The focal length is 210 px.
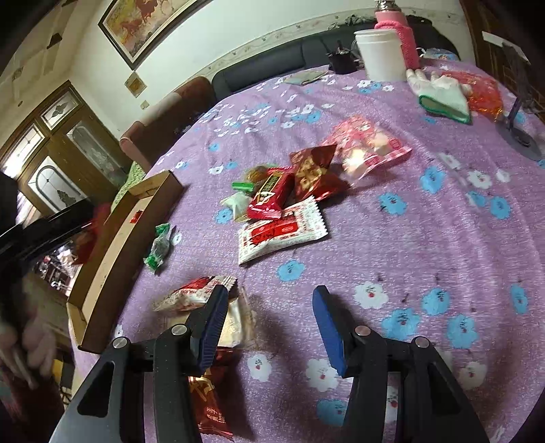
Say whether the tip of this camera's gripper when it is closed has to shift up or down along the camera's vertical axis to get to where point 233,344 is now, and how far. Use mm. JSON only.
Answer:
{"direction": "down", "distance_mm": 38}

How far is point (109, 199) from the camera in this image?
246.2cm

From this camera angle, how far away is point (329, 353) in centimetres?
7.8

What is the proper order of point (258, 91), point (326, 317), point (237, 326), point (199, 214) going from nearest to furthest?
point (326, 317) → point (237, 326) → point (199, 214) → point (258, 91)

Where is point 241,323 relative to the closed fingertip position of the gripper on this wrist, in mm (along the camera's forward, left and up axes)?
(8, 21, -26)

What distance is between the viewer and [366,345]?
66 millimetres

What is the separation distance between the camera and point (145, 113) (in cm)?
113.5

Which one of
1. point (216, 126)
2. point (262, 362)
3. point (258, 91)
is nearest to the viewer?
point (262, 362)

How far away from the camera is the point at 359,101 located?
0.24 metres

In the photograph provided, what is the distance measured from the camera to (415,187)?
13.5 centimetres

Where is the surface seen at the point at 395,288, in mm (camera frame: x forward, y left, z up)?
(106, -76, -32)

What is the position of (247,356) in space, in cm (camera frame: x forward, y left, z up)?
(12.3, 1.5, -8.1)

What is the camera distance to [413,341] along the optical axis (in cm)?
6.3

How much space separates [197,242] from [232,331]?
4.52 inches

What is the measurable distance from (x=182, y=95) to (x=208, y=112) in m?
1.09

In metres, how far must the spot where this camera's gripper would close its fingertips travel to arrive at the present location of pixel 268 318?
0.02

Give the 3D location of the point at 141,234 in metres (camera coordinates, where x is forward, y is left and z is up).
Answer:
(0.255, 0.180, 0.001)

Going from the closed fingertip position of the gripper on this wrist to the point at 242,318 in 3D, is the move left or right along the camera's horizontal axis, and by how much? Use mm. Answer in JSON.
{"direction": "left", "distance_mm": 21}

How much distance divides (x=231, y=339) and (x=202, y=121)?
63.3cm

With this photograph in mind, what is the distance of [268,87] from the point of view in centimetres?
50.0

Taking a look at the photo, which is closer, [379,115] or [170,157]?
[379,115]

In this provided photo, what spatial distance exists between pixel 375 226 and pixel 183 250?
19.4 centimetres

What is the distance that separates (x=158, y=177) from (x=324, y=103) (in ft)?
1.00

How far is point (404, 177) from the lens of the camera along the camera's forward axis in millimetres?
145

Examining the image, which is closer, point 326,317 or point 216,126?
point 326,317

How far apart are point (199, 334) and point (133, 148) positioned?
1.51 m

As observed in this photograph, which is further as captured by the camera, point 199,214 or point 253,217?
point 199,214
